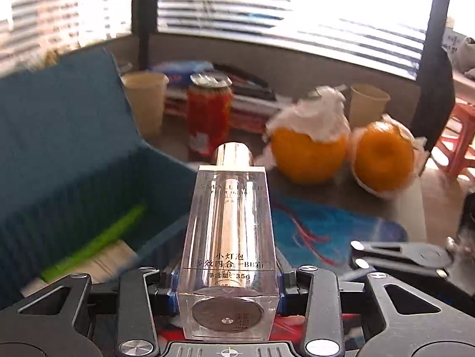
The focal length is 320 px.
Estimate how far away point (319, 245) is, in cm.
34.2
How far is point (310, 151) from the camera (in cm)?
38.0
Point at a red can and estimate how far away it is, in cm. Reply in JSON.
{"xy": [209, 94], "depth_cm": 41.7}
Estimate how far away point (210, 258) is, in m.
0.12
